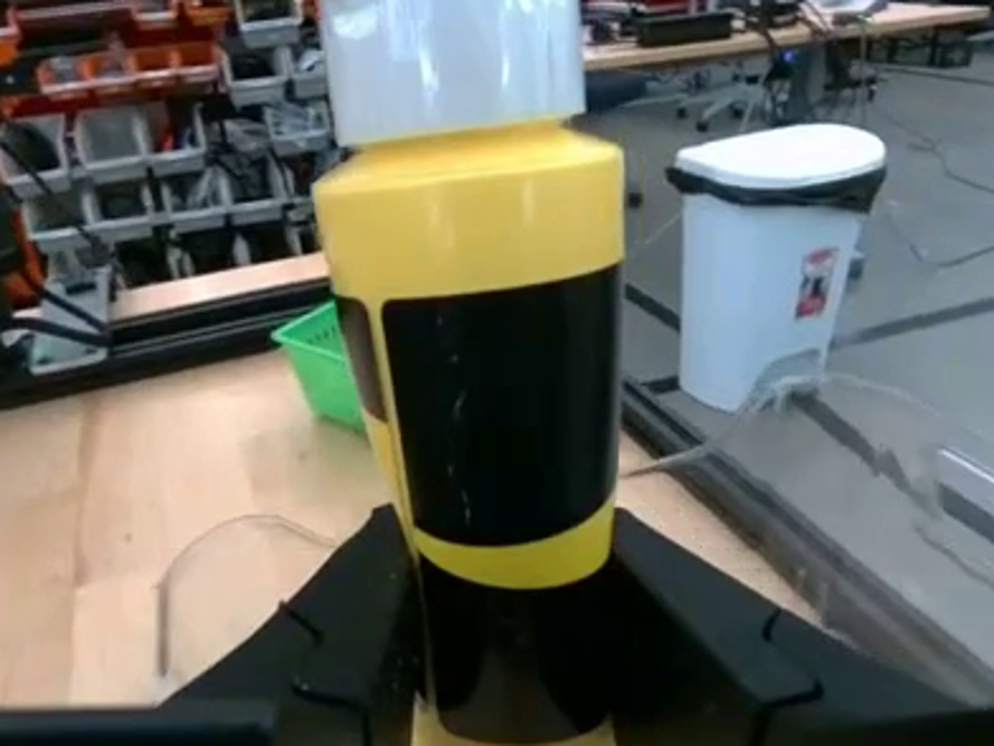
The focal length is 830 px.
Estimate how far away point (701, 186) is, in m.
1.759
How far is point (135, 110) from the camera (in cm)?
197.2
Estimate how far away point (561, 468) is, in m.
0.083
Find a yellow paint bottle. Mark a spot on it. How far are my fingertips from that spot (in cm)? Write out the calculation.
Where the fingertips would meet: at (500, 541), depth: about 10.9 cm
Yellow paint bottle: at (470, 209), depth: about 7.3 cm
Forward = object depth - fingertip depth = 7.3 - 10.9 = -3.6 cm
Right of the fingertips: about -0.6 cm
Down from the fingertips: about -3.6 cm
Distance = sqrt(forward^2 + right^2 + down^2) = sqrt((-3.6)^2 + (-0.6)^2 + (-3.6)^2) = 5.1 cm
